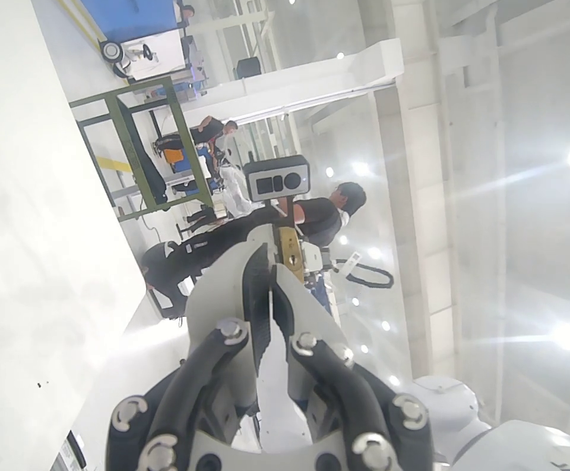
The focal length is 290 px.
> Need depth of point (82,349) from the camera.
30.6 centimeters.
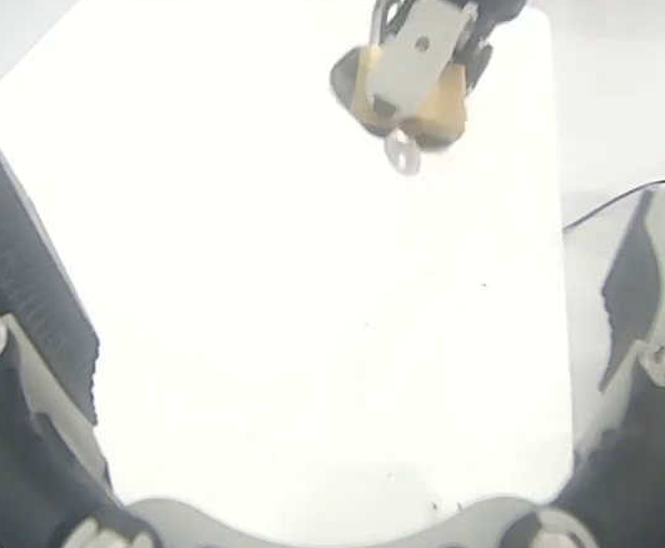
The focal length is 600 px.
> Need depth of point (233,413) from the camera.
40.1 centimeters.
